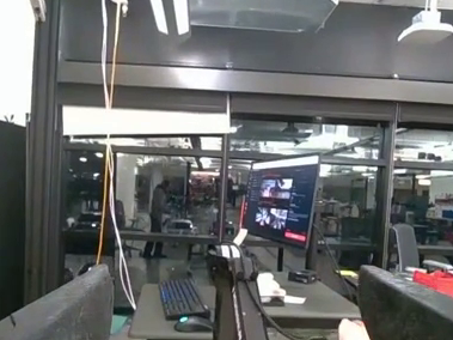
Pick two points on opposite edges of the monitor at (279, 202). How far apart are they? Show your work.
Actual span ≈ 30.6 cm
Endpoints: (273, 240), (288, 157)
Span in the image = √((288 − 273)² + (240 − 157)²) = 84 px
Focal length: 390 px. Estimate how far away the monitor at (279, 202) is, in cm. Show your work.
Distance = focal length × actual span / span in the image = 390 × 30.6 / 84 = 142.1 cm
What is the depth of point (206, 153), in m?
3.55
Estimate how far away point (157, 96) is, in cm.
349.2
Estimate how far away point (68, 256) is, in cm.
360.5
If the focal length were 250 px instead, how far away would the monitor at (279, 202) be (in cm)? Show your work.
Distance = focal length × actual span / span in the image = 250 × 30.6 / 84 = 91.1 cm
